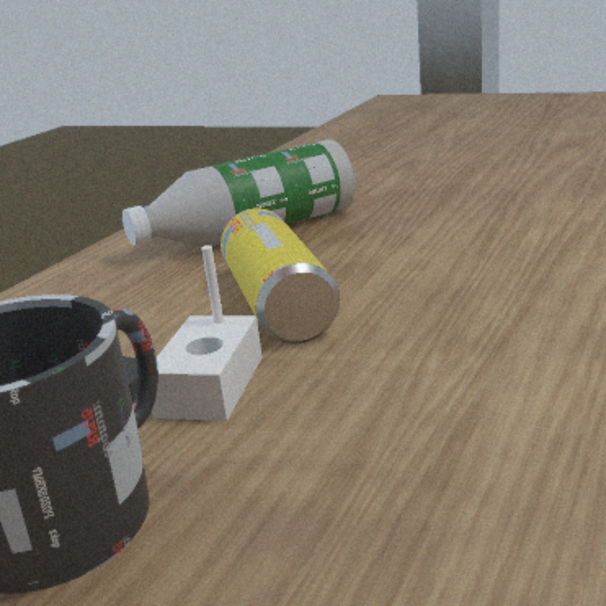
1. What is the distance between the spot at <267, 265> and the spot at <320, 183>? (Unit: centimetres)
21.4 cm
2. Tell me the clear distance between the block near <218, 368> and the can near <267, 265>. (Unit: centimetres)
0.6 cm
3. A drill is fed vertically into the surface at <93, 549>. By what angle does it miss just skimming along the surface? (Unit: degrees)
3°
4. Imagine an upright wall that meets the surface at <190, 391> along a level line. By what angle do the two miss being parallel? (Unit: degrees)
0°
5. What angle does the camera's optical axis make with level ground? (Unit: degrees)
24°
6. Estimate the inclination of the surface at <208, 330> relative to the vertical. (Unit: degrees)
87°
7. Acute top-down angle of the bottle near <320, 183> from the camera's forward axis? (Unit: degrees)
62°
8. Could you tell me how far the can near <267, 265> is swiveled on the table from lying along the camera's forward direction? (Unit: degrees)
13°
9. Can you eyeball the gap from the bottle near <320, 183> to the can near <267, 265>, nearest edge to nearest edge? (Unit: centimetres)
5.2 cm
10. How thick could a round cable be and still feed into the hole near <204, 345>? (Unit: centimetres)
2.1 cm
